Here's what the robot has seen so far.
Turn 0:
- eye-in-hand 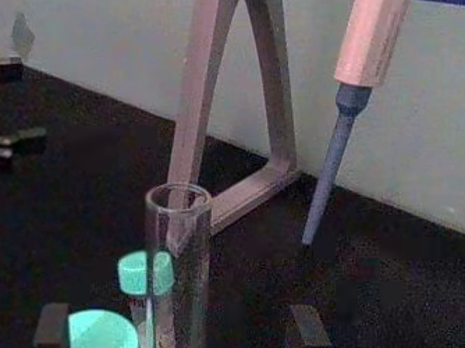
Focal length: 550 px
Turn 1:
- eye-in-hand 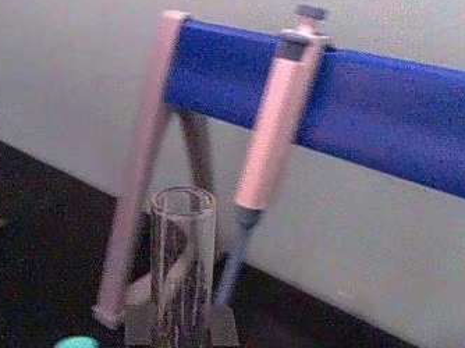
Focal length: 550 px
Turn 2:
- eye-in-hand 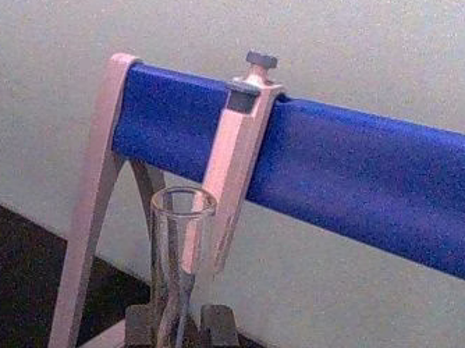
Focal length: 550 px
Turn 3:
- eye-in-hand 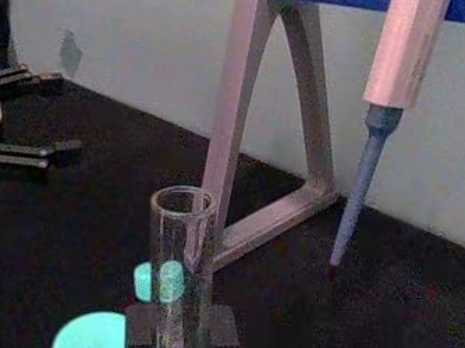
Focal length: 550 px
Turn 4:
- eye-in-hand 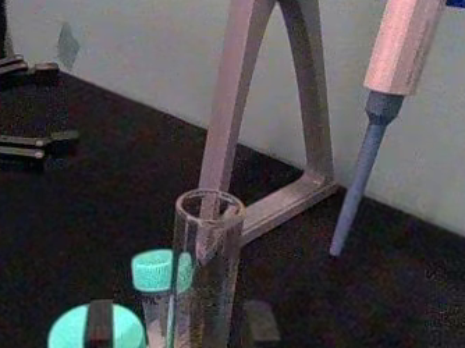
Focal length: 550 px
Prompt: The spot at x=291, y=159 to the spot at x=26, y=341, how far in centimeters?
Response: 32.7 cm

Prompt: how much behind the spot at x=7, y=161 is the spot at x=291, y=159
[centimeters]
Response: 23.7 cm

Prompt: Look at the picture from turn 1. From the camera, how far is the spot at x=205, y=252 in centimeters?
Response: 13.8 cm

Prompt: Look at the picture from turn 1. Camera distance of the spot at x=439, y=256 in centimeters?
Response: 49.1 cm

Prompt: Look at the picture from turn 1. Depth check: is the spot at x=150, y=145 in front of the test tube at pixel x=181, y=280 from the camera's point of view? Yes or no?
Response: no

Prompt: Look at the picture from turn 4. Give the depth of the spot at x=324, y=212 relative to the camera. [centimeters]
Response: 49.6 cm

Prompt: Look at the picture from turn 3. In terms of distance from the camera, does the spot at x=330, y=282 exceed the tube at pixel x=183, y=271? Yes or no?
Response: yes

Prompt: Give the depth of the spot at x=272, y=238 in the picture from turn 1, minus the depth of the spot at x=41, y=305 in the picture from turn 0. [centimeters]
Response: 21.8 cm

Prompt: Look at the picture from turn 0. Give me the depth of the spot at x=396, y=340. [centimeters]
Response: 36.2 cm

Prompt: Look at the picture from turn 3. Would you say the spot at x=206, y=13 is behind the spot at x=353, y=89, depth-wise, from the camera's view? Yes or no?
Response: yes

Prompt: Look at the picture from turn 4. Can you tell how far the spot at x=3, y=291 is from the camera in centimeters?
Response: 38.6 cm

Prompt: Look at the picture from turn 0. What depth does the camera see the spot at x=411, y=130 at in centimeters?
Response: 46.3 cm

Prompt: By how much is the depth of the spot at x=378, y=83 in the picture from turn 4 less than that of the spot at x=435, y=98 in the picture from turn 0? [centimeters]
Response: 15.8 cm

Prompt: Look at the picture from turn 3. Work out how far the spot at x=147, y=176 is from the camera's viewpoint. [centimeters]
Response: 56.6 cm

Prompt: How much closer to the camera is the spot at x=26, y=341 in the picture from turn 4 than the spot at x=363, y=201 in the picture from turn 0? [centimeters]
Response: 15.7 cm

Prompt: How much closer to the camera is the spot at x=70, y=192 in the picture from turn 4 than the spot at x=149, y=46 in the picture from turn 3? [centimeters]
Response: 16.6 cm

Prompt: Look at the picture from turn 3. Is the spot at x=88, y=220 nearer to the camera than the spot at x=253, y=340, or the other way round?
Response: the spot at x=253, y=340

